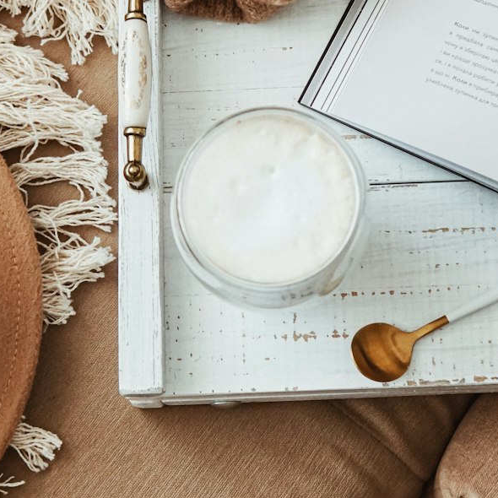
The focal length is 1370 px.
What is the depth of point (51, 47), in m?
0.80
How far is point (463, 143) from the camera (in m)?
0.66
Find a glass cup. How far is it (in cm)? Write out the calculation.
Location: (269, 208)
Edges: (245, 305), (295, 110)
Apparent span = sqrt((295 - 245)**2 + (305 - 110)**2) = 201 px
True span ~ 9.0 cm
Depth = focal length * true span / apparent span = 1370 * 9.0 / 201 = 61.3 cm
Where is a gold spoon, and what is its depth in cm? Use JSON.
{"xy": [400, 344], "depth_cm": 64.5}
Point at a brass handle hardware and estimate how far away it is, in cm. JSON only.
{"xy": [136, 79], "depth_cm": 65.0}
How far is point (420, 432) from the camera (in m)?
0.76
